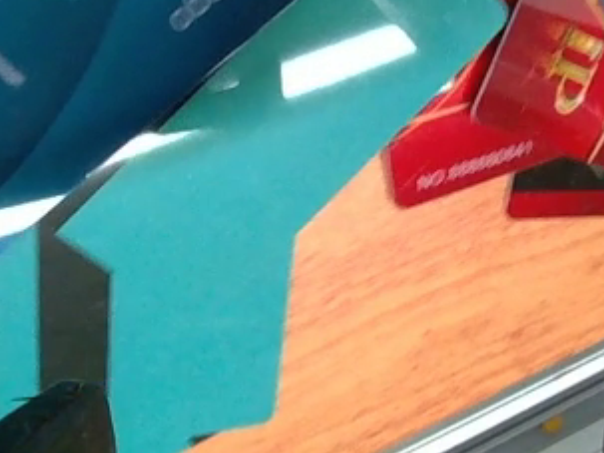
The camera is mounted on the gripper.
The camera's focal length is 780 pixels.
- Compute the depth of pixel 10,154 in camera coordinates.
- 12.6 cm
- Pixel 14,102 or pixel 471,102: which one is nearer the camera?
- pixel 14,102
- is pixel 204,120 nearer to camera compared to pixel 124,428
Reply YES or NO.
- YES
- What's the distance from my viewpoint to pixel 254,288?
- 15.4 cm
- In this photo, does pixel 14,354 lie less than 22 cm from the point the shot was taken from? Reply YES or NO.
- YES
